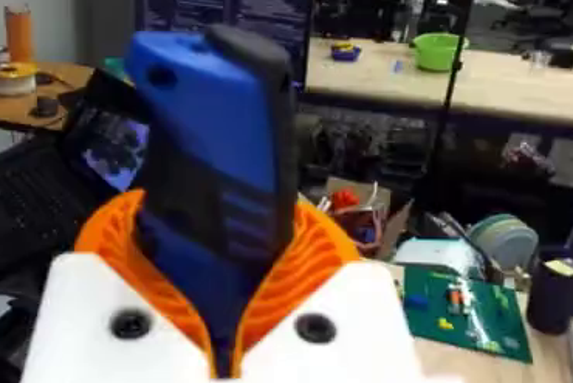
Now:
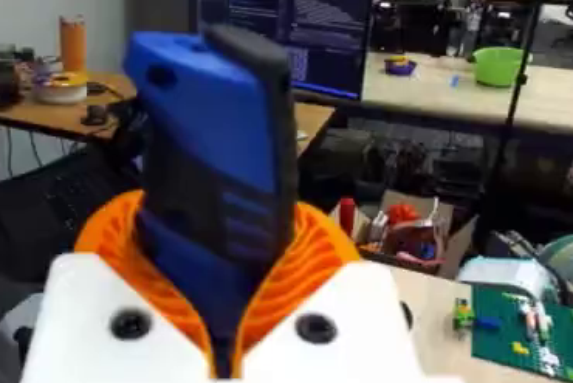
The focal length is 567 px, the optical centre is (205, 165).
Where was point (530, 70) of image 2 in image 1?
[466, 56]
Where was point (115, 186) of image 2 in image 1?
[65, 181]
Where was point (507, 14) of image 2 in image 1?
[445, 1]
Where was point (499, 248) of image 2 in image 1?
[432, 230]
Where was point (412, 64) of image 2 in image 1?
[357, 50]
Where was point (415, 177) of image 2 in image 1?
[362, 159]
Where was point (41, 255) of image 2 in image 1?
out of view
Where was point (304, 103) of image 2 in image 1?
hidden
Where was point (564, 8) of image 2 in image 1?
out of view
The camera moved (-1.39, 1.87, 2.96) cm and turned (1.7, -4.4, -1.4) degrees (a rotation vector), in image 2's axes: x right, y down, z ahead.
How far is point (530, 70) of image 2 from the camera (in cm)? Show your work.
Same point in image 1: (466, 56)
Lens distortion: small
With the camera's turn undone = (466, 56) rotated by (-1.7, 4.4, 1.4) degrees = (522, 77)
Parallax in x = 522 − 530 = -8 px, too small to triangulate
Depth by eye ≈ 255.7 cm
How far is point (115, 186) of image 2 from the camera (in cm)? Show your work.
Same point in image 1: (65, 181)
Lens distortion: small
With the camera's turn undone = (65, 181) rotated by (-1.7, 4.4, 1.4) degrees = (110, 195)
Parallax in y = 195 − 186 = 9 px, too small to triangulate
Depth by eye ≈ 116.9 cm
